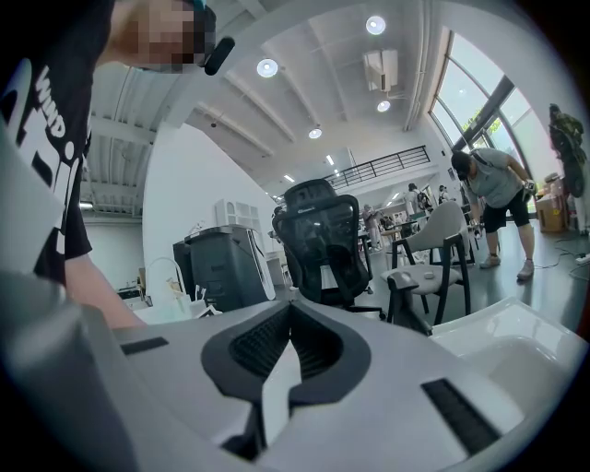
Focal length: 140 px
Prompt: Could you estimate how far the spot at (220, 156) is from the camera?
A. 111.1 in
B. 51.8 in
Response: A

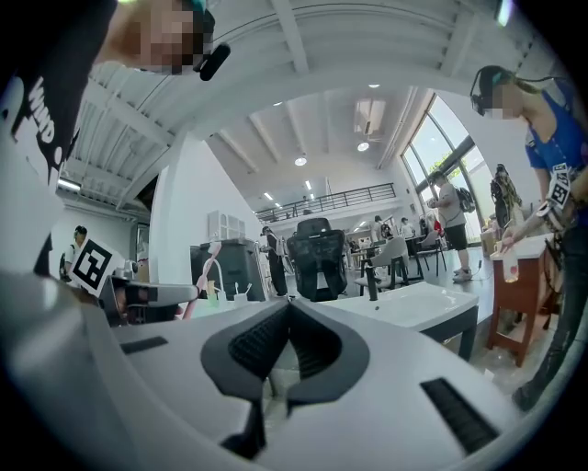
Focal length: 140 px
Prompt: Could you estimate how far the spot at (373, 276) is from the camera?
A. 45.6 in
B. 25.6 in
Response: B

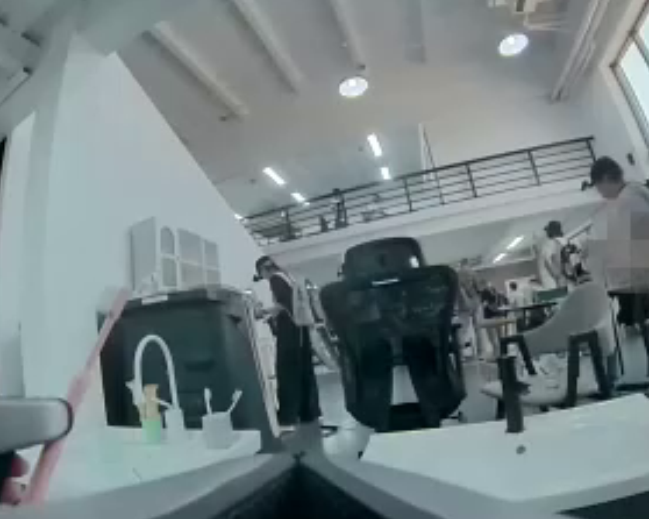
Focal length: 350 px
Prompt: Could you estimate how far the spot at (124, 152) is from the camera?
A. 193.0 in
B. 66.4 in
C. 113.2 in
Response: C

